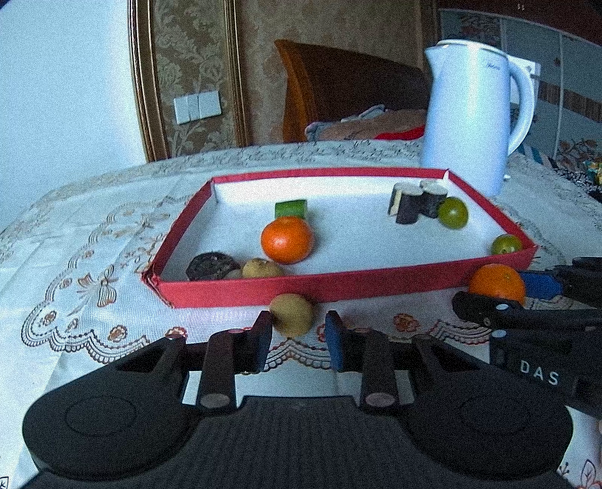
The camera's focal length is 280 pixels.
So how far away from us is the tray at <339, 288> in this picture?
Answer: 18.9 cm
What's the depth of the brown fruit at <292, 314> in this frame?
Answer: 16.8 cm
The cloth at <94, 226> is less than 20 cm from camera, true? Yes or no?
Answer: no
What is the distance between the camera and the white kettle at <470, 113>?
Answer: 31.2 cm
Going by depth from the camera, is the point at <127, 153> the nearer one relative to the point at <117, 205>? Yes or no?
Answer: no
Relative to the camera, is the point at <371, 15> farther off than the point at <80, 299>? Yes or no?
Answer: yes
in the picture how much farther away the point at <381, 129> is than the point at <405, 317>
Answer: 94.8 cm
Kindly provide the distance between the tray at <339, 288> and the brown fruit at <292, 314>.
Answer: 4.0 cm
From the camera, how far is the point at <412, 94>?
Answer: 190.6 cm
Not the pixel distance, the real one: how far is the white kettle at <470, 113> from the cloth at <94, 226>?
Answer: 56.5 cm
